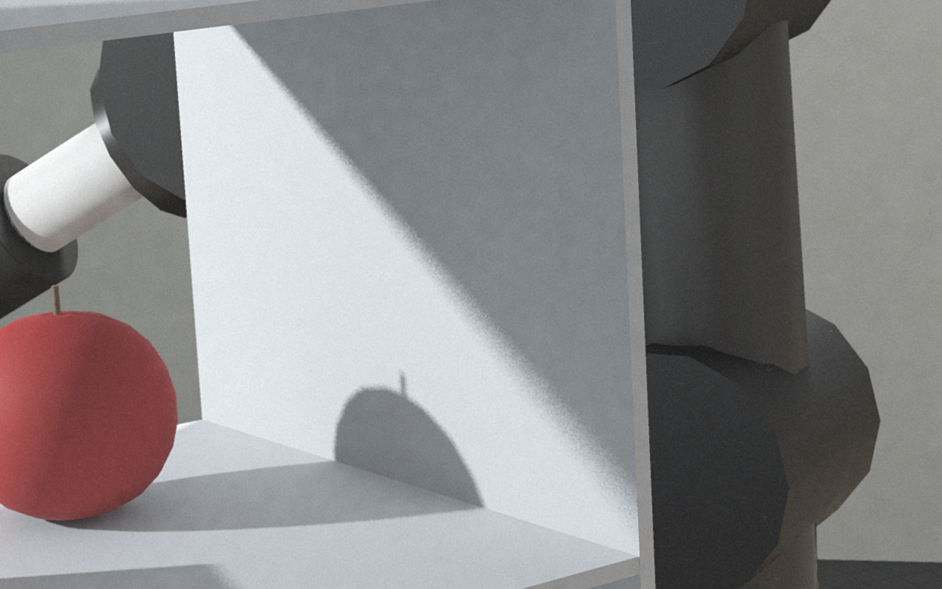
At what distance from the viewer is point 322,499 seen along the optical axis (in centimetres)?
99.4

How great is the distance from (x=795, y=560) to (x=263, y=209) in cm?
27.6

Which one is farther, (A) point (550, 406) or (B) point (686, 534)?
(B) point (686, 534)

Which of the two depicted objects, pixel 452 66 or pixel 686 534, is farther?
pixel 686 534

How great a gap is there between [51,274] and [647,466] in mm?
493

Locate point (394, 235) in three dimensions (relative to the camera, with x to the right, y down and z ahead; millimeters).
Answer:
(-27, -21, 990)

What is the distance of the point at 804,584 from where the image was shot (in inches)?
45.99

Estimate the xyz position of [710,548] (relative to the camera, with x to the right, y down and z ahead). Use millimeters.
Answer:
(96, 102, 1128)

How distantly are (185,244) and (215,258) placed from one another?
331.9cm

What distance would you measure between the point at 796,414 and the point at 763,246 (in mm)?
69

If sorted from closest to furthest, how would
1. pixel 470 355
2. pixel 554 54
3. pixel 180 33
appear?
1. pixel 554 54
2. pixel 470 355
3. pixel 180 33

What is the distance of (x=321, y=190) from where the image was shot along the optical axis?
3.360 feet

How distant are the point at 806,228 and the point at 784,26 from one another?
3026mm

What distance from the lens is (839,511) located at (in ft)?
13.83

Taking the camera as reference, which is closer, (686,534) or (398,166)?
(398,166)

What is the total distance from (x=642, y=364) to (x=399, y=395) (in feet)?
0.44

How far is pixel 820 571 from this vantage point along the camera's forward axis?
417.7 cm

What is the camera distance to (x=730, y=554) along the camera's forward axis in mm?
1124

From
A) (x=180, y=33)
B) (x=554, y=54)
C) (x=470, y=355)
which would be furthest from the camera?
(x=180, y=33)

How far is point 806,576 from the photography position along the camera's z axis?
3.834 ft

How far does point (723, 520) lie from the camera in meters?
1.12

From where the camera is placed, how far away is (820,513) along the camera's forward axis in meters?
1.17

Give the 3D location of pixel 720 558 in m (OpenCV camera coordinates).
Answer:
(0.100, 0.106, 1.126)
